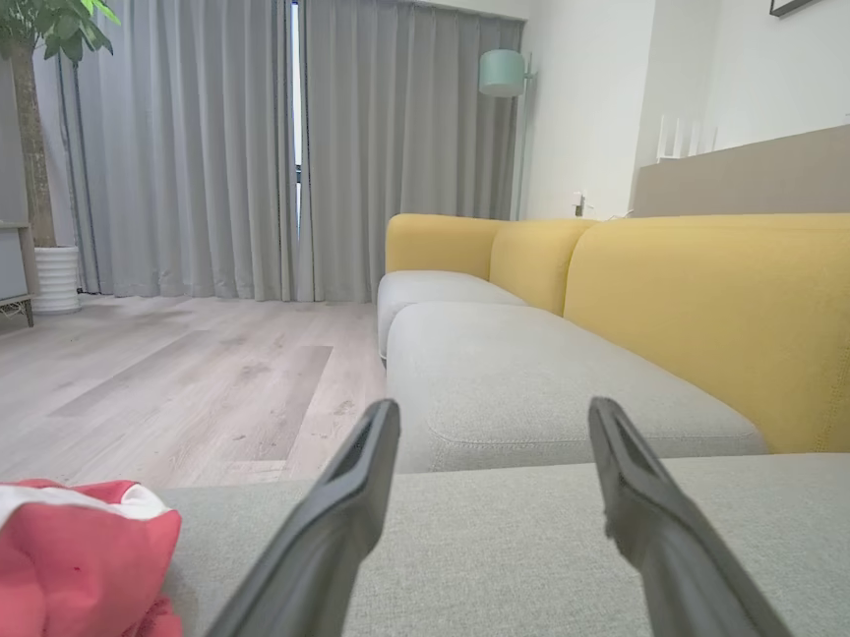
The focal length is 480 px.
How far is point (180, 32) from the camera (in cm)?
284.1
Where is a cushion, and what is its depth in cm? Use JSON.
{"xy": [497, 372], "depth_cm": 83.3}
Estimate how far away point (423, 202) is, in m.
3.43
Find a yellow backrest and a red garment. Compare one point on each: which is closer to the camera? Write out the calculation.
Yellow backrest: pixel (817, 313), depth: about 72.8 cm
Red garment: pixel (16, 610), depth: about 15.9 cm
Comparison: 15.9 < 72.8
Closer to the camera: red garment
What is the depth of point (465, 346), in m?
0.99
